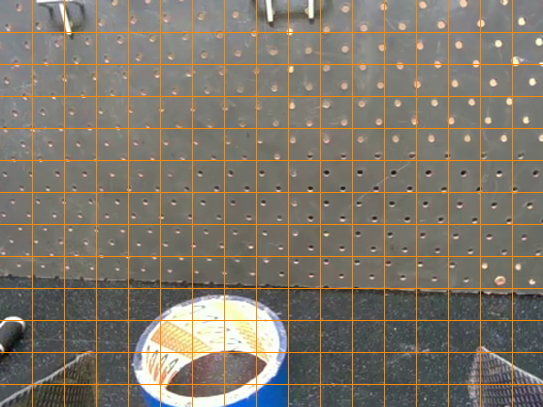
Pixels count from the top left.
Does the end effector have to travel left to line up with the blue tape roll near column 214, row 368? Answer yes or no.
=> Yes
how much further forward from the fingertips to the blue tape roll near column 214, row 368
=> 13.7cm
